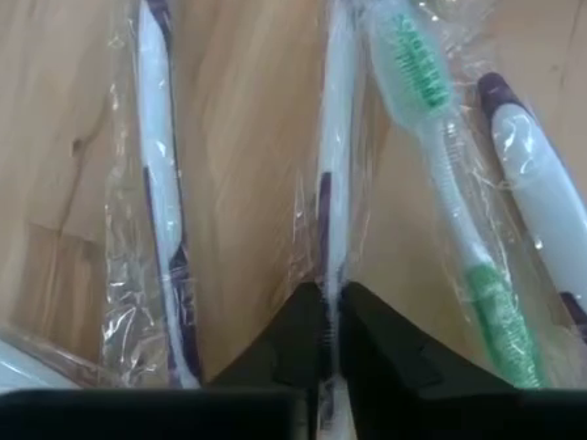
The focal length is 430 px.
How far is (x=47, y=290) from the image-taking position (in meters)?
0.098

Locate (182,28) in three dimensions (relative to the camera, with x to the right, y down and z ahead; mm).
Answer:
(-27, -46, 103)

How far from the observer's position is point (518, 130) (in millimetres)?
99

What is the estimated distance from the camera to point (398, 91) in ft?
0.332

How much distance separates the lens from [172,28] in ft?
0.339

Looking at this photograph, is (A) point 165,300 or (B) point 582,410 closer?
(B) point 582,410

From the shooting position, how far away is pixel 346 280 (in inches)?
3.88

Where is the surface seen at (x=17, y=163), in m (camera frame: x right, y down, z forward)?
(-0.066, -0.014, 0.102)

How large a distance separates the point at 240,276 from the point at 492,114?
70mm

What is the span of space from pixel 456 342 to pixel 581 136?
0.058 m

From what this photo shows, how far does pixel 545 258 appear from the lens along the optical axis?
98mm

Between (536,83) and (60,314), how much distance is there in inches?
4.94

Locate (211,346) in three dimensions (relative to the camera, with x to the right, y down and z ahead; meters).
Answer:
(-0.019, 0.029, 0.097)

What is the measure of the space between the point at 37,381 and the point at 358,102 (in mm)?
98

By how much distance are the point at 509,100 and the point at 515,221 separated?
0.029m

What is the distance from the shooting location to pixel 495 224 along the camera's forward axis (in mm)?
99

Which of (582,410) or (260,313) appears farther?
(260,313)

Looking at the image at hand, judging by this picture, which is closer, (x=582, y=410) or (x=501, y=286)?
(x=582, y=410)

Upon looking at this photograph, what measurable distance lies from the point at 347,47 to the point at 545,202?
0.194 ft

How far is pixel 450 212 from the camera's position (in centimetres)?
9.9

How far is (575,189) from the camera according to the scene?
0.327 feet
